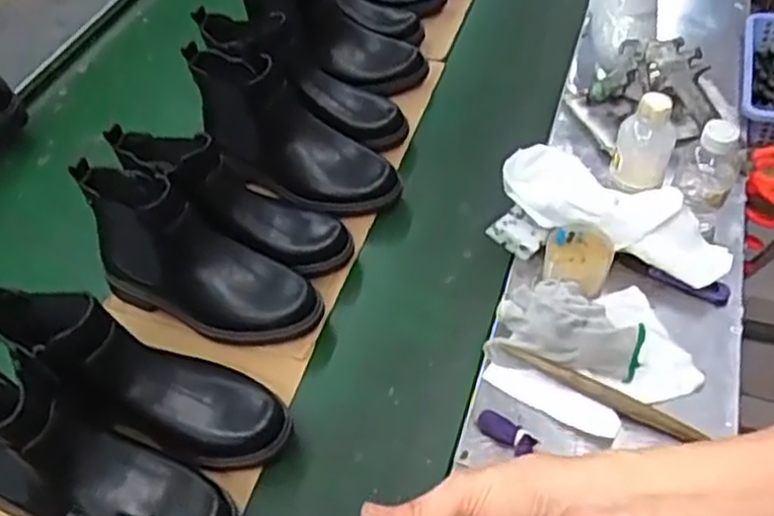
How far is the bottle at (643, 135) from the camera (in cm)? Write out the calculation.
Opposite edges: (661, 92), (630, 190)
Actual span: about 11.0 cm
Span in the image = sqrt((661 - 630)^2 + (190 - 92)^2) = 103 px
Focal length: about 720 px
Depth = focal length * actual span / span in the image = 720 * 11.0 / 103 = 76.9 cm
